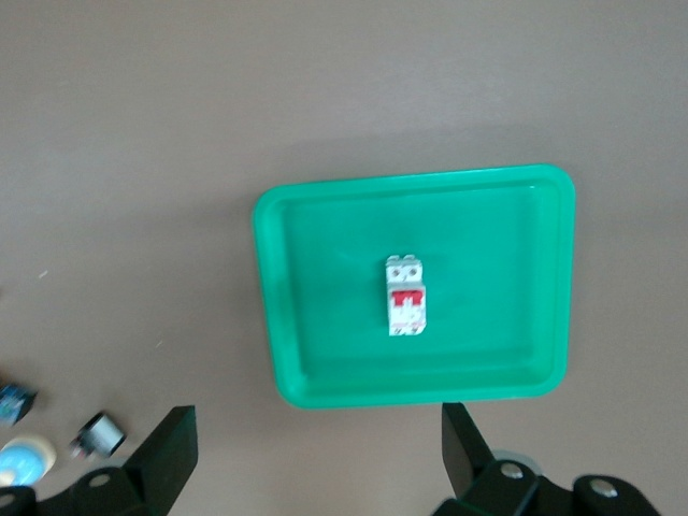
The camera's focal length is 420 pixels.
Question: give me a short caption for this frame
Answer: Circuit breaker in a green tray

Question: Would the tray at pixel column 280, row 323 be more than 30 inches from the camera in this shot?
Answer: no

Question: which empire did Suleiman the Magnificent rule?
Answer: Suleiman the Magnificent ruled the Ottoman Empire.

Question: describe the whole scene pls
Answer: A green rectangular tray sits on a plain grey-brown surface with a small white and red circuit breaker inside it. Two black gripper fingers reach in from the bottom edge, and a few small objects are clustered at the lower left.

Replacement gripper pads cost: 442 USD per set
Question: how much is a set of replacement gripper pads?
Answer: A set of replacement gripper pads costs 442 USD.

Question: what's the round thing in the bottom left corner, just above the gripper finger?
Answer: It's a round object with a light blue face and a cream-coloured rim, but I can't tell exactly what it is.

